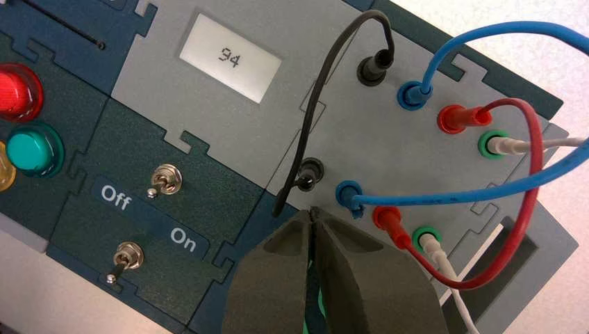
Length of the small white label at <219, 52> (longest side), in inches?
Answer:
1.9 inches
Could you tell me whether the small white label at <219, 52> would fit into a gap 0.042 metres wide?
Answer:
yes
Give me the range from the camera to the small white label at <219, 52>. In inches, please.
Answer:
5.9 inches
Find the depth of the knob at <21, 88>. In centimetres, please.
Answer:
15.7 centimetres
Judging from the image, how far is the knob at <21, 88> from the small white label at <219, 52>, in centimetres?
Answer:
11.0 centimetres
